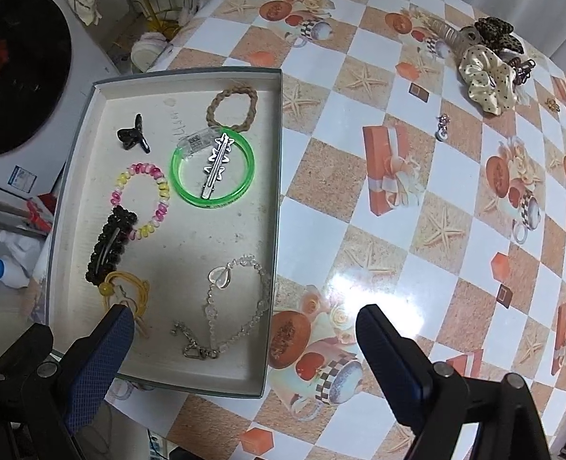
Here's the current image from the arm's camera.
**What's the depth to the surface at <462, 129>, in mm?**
287

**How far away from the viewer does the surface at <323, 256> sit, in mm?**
257

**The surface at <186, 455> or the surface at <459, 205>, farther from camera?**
surface at <186, 455>

